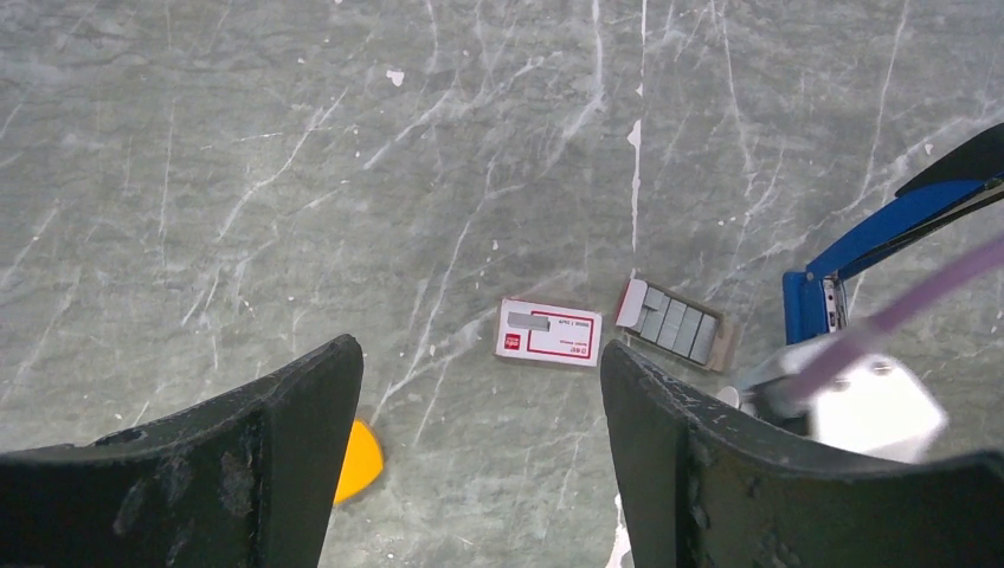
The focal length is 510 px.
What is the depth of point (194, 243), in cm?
32.0
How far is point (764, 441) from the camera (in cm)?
7.6
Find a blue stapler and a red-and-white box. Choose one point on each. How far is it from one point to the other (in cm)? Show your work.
Blue stapler: at (960, 184), depth ≈ 26.7 cm
Red-and-white box: at (548, 334), depth ≈ 33.6 cm
Gap in the image plane ≈ 22.8 cm
Depth gap = 33.6 - 26.7 = 6.9 cm
Total distance = √(gap in the image plane² + depth gap²) = √(22.8² + 6.9²) = 23.8 cm
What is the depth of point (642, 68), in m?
0.388
